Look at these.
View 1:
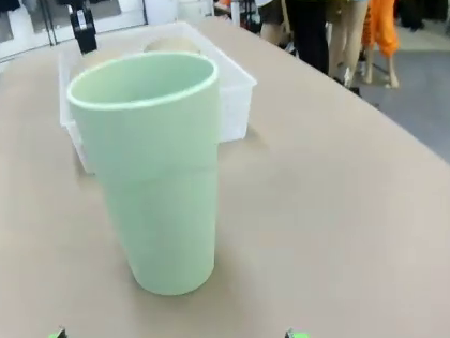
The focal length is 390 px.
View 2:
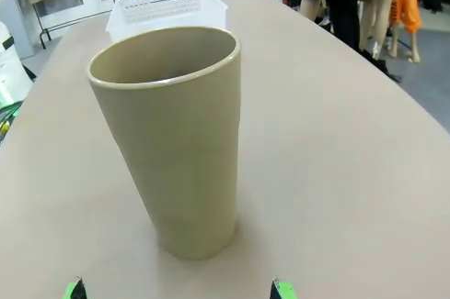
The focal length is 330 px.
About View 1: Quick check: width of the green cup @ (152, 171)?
Around 71 mm

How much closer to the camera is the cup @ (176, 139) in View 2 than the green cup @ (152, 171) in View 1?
38 mm

